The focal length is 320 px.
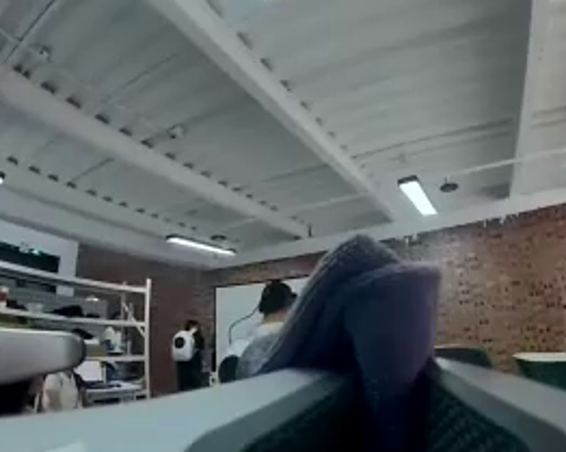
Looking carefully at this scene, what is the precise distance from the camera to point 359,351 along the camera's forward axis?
0.303 ft

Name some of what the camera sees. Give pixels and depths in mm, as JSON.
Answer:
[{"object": "cloth", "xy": [370, 316], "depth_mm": 90}]

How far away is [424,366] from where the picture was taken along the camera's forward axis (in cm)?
9.1

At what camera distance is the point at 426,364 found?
91 mm

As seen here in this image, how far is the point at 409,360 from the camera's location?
8.9cm

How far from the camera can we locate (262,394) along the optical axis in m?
0.082

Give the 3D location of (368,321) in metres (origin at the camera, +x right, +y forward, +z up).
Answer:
(0.023, 0.090, -0.028)

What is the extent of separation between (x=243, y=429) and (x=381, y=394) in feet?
0.142

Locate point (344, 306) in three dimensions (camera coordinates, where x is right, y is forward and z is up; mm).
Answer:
(17, 93, -23)

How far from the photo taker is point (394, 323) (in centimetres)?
8.9

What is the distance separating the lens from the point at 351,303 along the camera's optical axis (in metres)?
0.092

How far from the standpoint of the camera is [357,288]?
0.299 feet
